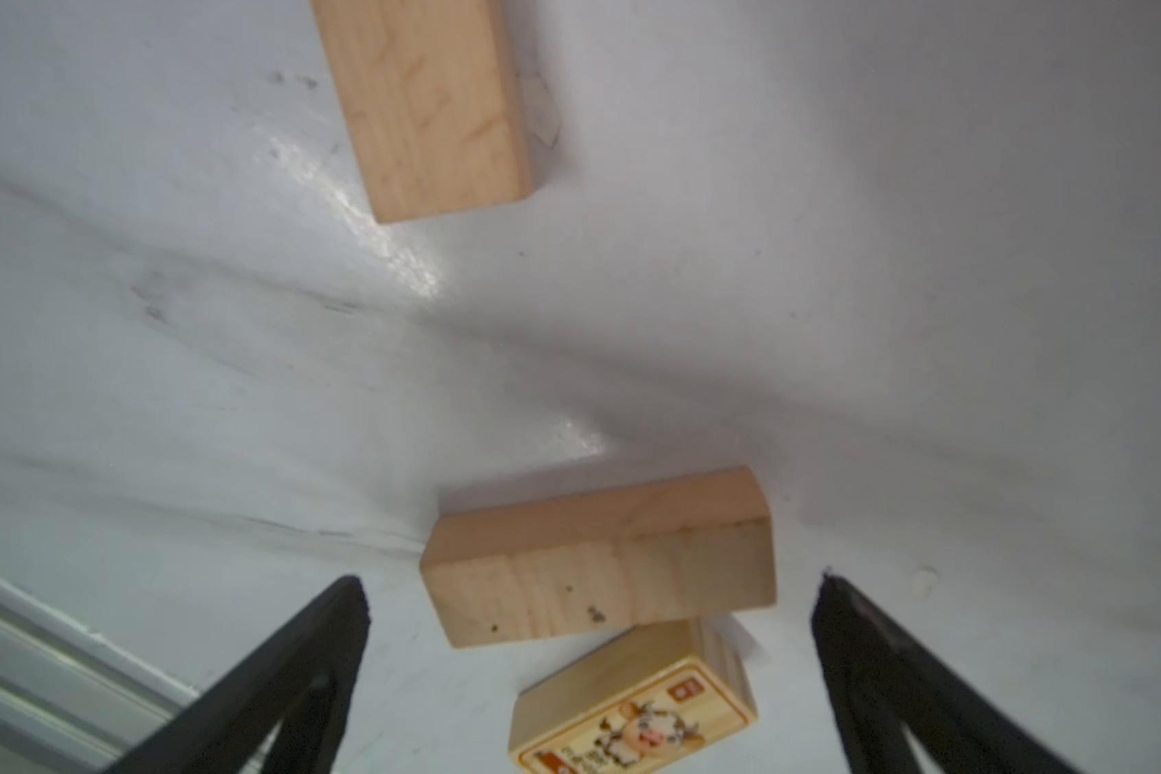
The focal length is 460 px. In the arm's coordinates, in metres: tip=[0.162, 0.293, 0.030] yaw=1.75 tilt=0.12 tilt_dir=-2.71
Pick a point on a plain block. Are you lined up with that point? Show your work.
Plain block: at (601, 563)
Going straight down, the gripper lands at: (584, 580)
Offset right in the image ≈ 0.003 m
Offset up in the image ≈ 0.005 m
Image right, in the arm's axes = (cos(yaw), sin(yaw)) = (cos(1.75), sin(1.75)) = (-0.178, 0.984)
Image up, in the arm's axes = (-sin(yaw), cos(yaw)) = (-0.984, -0.178)
Move = offset right * image right + offset up * image up = 0.003 * (-0.178, 0.984) + 0.005 * (-0.984, -0.178) = (-0.005, 0.002) m
Target = tip + move = (0.162, 0.293) + (-0.005, 0.002) = (0.157, 0.295) m
Length of the move = sqrt((-0.005)^2 + 0.002^2) = 0.005 m
Lined up (within 0.02 m)? 0.005 < 0.02, so yes
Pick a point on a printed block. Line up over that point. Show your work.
Printed block: at (633, 716)
Going straight down, the gripper lands at: (584, 580)
Offset right in the image ≈ 0.012 m
Offset up in the image ≈ -0.041 m
Image right, in the arm's axes = (cos(yaw), sin(yaw)) = (cos(1.75), sin(1.75)) = (-0.178, 0.984)
Image up, in the arm's axes = (-sin(yaw), cos(yaw)) = (-0.984, -0.178)
Move = offset right * image right + offset up * image up = 0.012 * (-0.178, 0.984) + (-0.041) * (-0.984, -0.178) = (0.038, 0.019) m
Target = tip + move = (0.162, 0.293) + (0.038, 0.019) = (0.200, 0.312) m
Length of the move = sqrt(0.038^2 + 0.019^2) = 0.042 m
Already lined up (within 0.02 m)? 0.042 >= 0.02, so no
